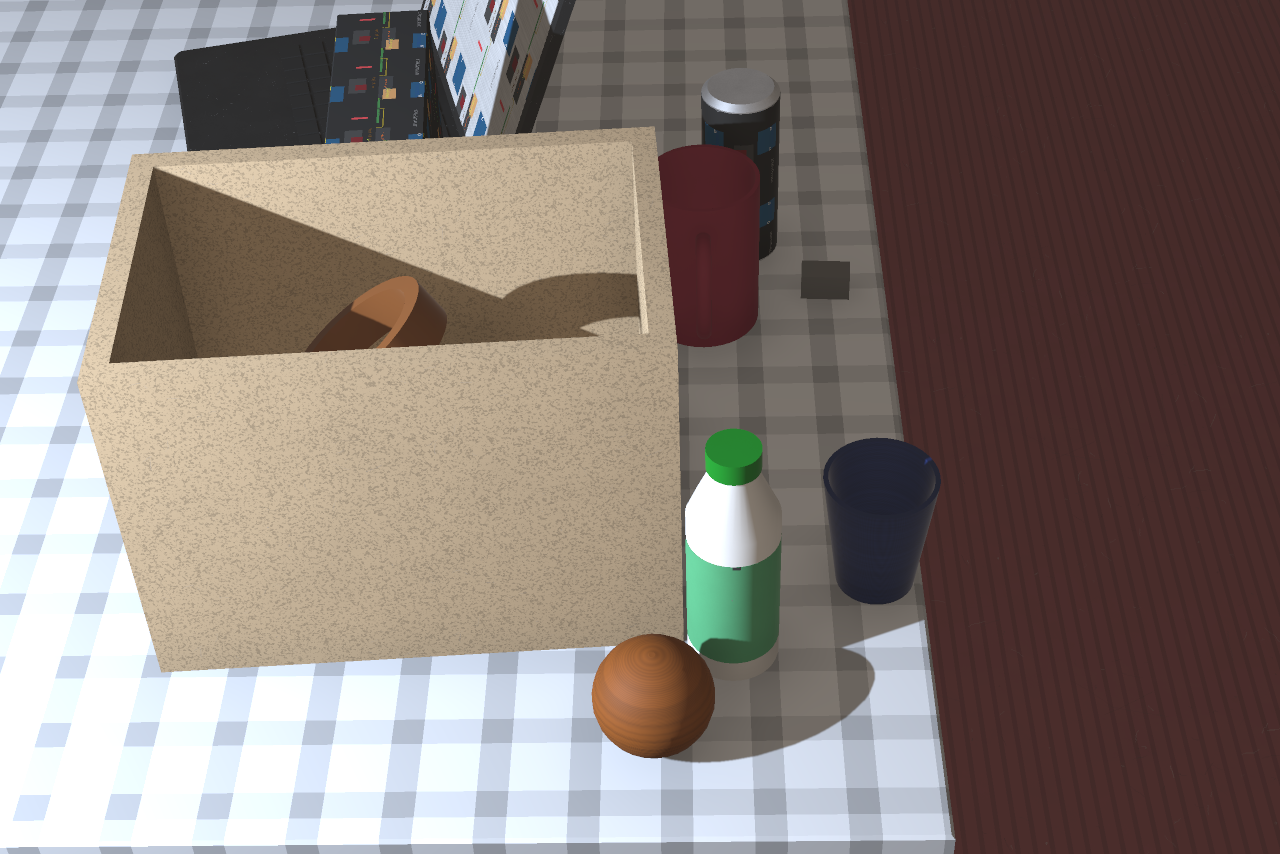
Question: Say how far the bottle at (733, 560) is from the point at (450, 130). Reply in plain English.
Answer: The bottle at (733, 560) and the point at (450, 130) sit about 1.9 ft from each other.

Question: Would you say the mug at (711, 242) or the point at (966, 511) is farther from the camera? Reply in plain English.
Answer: Of the mug at (711, 242) and the point at (966, 511), the one sitting further away is the point at (966, 511).

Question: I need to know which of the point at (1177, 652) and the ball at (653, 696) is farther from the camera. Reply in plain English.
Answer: Comparing how far the point at (1177, 652) and the ball at (653, 696) are from the camera, the farther is the point at (1177, 652).

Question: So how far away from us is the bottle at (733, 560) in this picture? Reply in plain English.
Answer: The bottle at (733, 560) appears at a camera distance of 3.5 ft.

